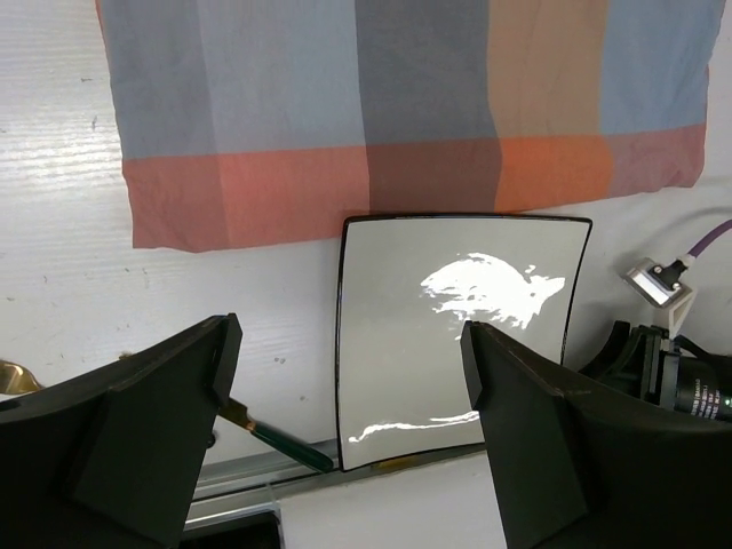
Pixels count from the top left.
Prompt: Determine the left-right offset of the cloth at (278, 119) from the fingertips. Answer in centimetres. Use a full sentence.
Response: The sideways correction needed to align the end effector with the cloth at (278, 119) is 5.5cm to the left.

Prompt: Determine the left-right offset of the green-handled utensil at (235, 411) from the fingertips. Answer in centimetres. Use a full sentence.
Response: The sideways correction needed to align the end effector with the green-handled utensil at (235, 411) is 10.1cm to the left.

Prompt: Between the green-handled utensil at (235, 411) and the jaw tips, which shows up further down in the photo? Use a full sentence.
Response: The green-handled utensil at (235, 411) is further down in the photo.

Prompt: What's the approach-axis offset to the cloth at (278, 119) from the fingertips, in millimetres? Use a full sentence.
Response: Depth-wise, along the approach, the cloth at (278, 119) lies in front of the fingers by 195mm.

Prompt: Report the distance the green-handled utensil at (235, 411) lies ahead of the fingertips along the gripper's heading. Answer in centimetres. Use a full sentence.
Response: The forward offset of the green-handled utensil at (235, 411) from the gripper's fingertips along the approach axis is 6.5cm.

